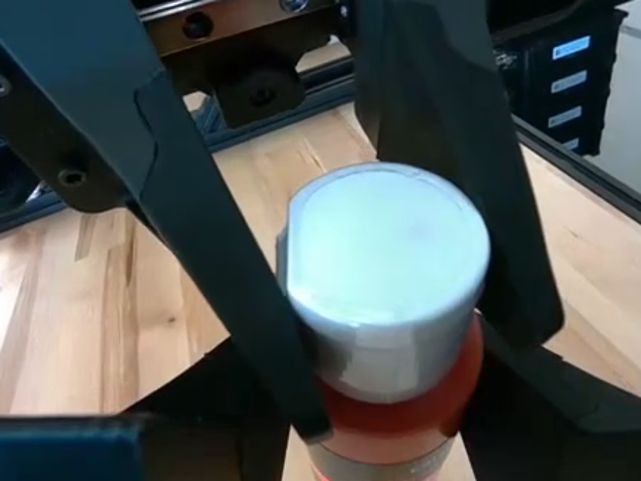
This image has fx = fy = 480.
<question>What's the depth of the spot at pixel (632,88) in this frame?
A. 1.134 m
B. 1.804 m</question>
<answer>B. 1.804 m</answer>
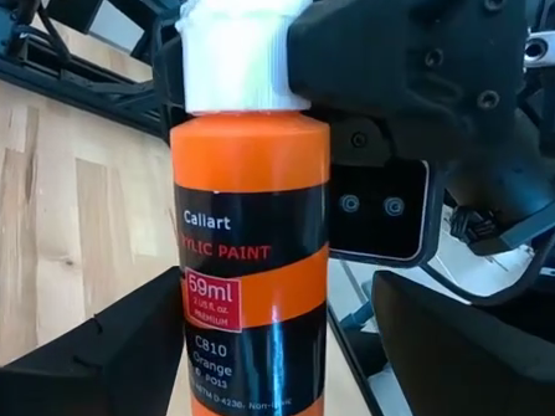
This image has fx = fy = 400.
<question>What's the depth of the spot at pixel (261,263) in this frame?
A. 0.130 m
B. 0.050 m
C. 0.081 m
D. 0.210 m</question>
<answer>C. 0.081 m</answer>
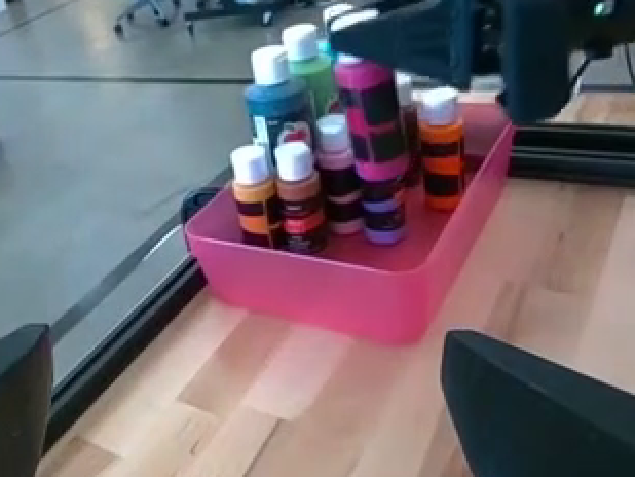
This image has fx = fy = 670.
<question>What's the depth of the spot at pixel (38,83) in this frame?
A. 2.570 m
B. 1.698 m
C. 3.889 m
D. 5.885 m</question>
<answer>C. 3.889 m</answer>
